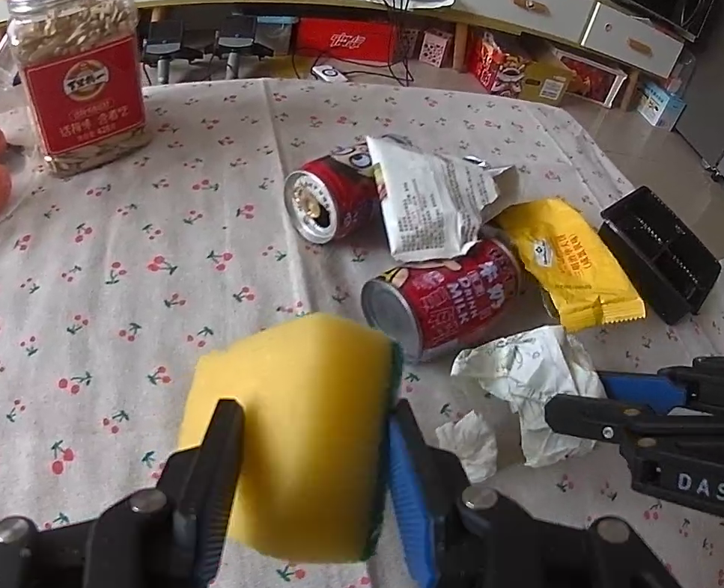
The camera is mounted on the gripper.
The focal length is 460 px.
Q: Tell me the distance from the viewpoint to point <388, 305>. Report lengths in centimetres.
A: About 24 centimetres.
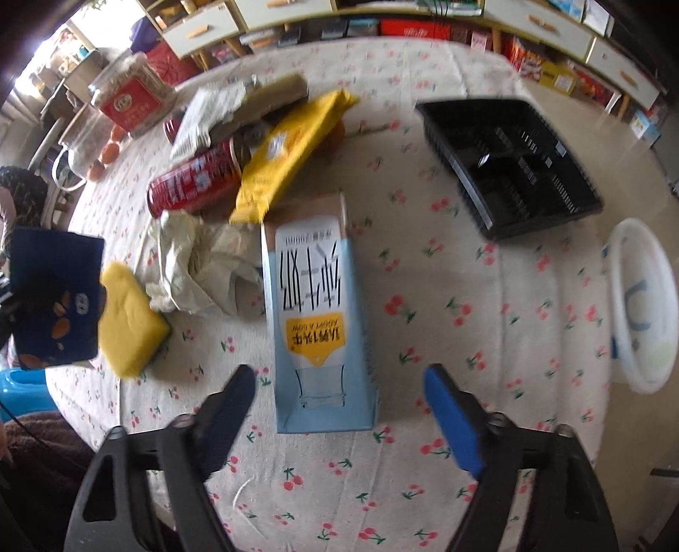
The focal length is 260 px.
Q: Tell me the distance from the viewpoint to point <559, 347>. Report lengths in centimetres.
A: About 13 centimetres.
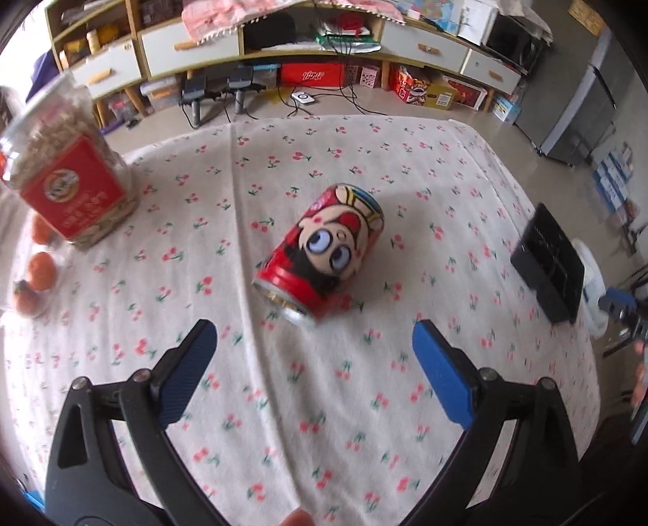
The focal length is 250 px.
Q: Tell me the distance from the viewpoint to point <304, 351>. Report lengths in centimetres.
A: About 16 centimetres.
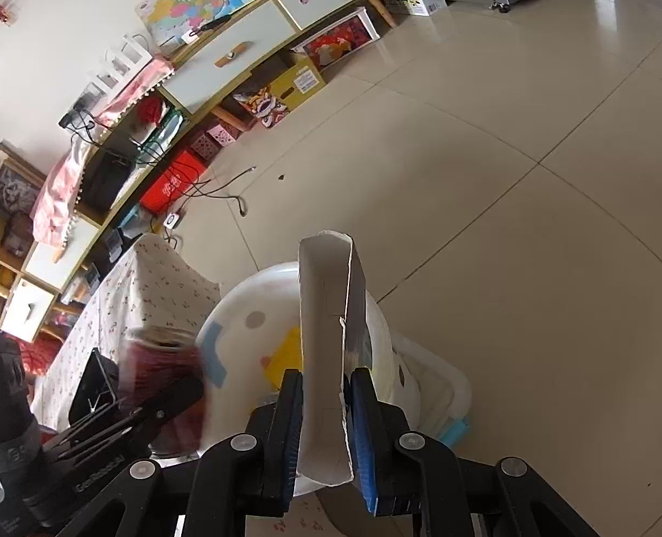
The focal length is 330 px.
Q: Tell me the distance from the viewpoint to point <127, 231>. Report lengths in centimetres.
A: About 115 centimetres.
